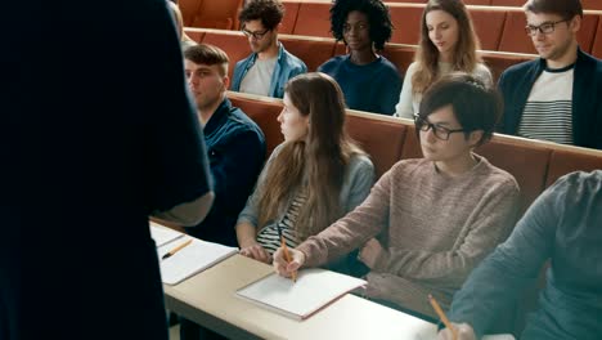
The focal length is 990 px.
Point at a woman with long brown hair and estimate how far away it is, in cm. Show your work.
Position in the image: (305, 171)
Opposite edges: (269, 262), (338, 86)
Span in the image = √((338 − 269)² + (262 − 86)²) = 189 px
True span ≈ 56.0 cm
Depth = focal length × true span / span in the image = 990 × 56.0 / 189 = 293.3 cm
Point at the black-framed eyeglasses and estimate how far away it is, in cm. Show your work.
Position in the image: (435, 128)
Opposite edges: (414, 121), (462, 132)
Span in the image = √((462 − 414)² + (132 − 121)²) = 49 px
True span ≈ 12.9 cm
Depth = focal length × true span / span in the image = 990 × 12.9 / 49 = 260.6 cm
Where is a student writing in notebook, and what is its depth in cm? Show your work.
Position in the image: (426, 205)
Opposite edges: (367, 295), (498, 97)
Span in the image = √((498 − 367)² + (295 − 97)²) = 237 px
True span ≈ 63.0 cm
Depth = focal length × true span / span in the image = 990 × 63.0 / 237 = 263.2 cm
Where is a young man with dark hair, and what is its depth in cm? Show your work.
Position in the image: (223, 142)
Opposite edges: (210, 47), (236, 245)
Span in the image = √((236 − 210)² + (245 − 47)²) = 200 px
True span ≈ 63.4 cm
Depth = focal length × true span / span in the image = 990 × 63.4 / 200 = 313.8 cm
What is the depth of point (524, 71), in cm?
348.7
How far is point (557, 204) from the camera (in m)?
2.322
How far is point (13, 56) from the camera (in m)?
1.759
